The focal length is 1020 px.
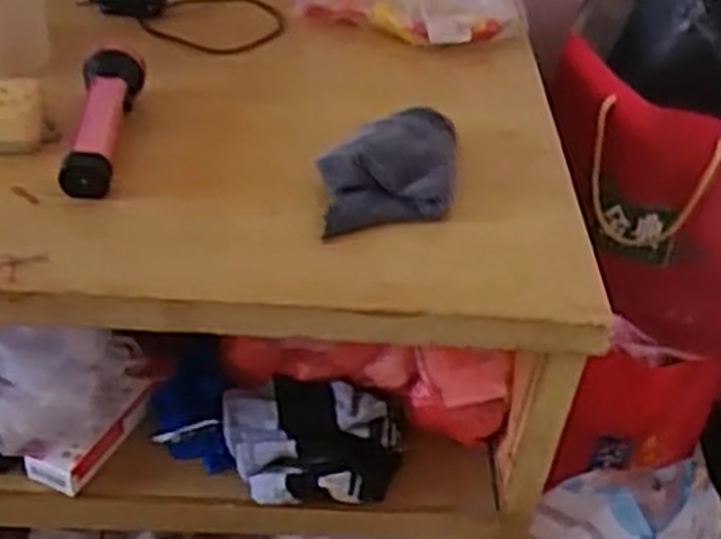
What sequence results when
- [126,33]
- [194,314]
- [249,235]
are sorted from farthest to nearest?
[126,33] → [249,235] → [194,314]

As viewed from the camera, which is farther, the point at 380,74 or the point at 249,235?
the point at 380,74

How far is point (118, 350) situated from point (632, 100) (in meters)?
0.441

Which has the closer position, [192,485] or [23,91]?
[23,91]

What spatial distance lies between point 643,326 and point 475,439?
275mm

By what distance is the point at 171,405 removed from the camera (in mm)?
813

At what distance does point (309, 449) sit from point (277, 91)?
0.264 meters

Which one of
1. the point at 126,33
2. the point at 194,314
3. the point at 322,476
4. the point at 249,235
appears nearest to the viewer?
the point at 194,314

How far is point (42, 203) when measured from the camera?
0.650m

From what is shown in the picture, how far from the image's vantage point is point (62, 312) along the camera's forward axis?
596 mm

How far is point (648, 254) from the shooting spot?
34.69 inches

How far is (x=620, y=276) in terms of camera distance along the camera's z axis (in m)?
0.924

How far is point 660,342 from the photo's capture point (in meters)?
0.969

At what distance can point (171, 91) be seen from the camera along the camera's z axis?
0.758 meters

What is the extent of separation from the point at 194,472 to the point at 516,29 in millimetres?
438

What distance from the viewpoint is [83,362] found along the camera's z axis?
73.0cm

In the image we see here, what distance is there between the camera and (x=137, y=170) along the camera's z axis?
0.694 meters

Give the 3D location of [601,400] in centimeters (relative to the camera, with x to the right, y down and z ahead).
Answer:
(24.4, 13.3, 102.5)

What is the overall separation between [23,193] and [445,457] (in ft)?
1.206

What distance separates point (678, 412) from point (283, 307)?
582 millimetres

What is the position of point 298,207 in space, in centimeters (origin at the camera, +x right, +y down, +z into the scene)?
(-4.1, -4.1, 66.7)

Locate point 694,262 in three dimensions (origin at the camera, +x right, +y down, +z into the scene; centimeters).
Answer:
(29.3, -0.6, 88.5)

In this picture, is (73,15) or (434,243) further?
(73,15)
